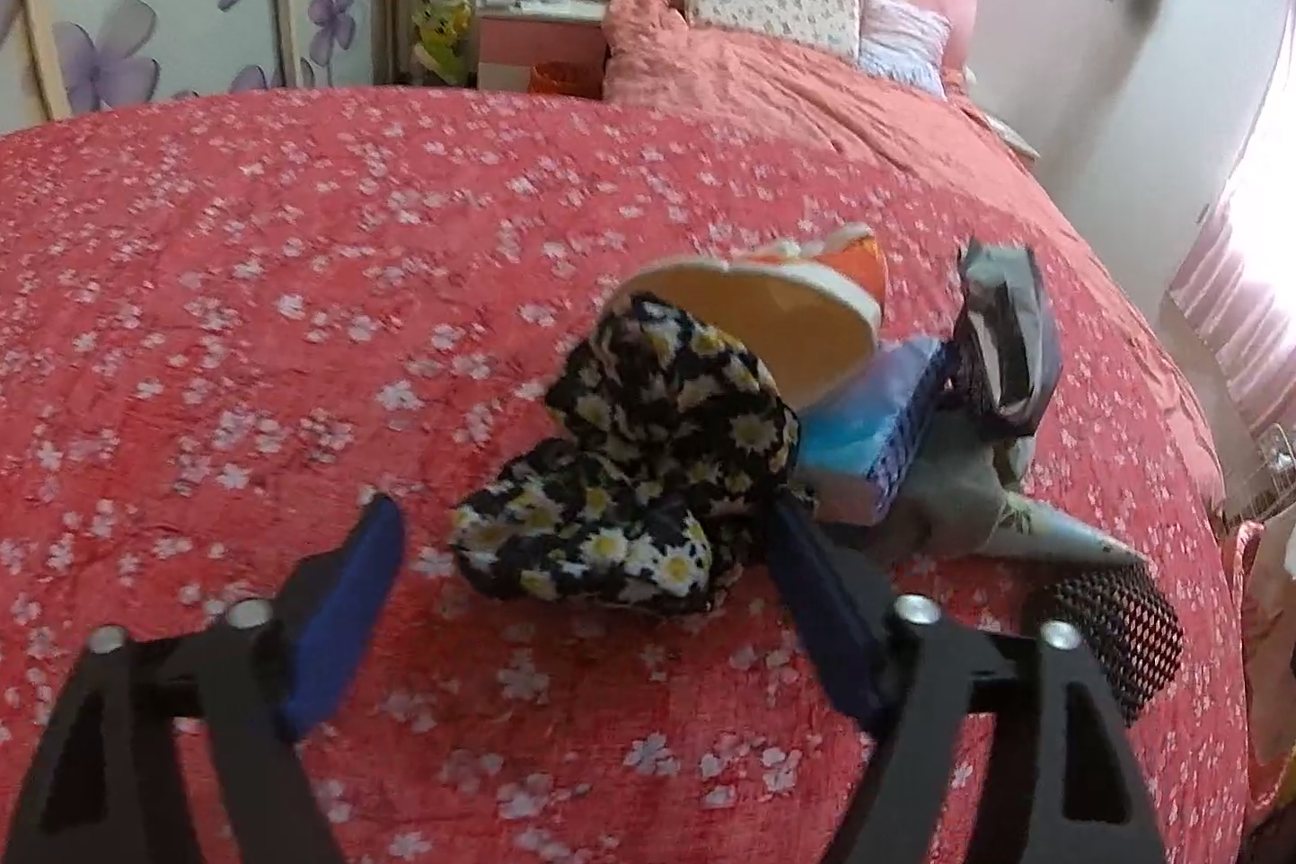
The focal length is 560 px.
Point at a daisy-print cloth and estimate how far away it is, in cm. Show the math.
Location: (642, 478)
Endpoints: (554, 601), (743, 341)
Size in pixels = sqrt((743 - 554)^2 + (601 - 341)^2) = 321 px
Actual size: about 5.6 cm
Distance = focal length * actual size / size in pixels = 560 * 5.6 / 321 = 9.8 cm
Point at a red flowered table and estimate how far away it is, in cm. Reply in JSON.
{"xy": [185, 334], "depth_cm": 16.2}
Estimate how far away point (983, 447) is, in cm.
12.9
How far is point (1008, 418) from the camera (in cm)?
10.1
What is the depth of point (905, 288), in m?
0.240
